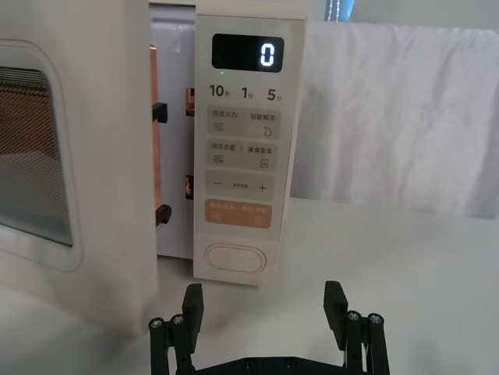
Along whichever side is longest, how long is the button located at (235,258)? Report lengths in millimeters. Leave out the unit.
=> 56
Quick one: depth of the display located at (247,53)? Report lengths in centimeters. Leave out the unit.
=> 22.4
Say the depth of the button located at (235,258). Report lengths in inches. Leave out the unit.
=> 11.3
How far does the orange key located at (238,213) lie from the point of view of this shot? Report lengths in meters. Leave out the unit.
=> 0.269
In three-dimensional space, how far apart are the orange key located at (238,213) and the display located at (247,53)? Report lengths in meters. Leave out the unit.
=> 0.129
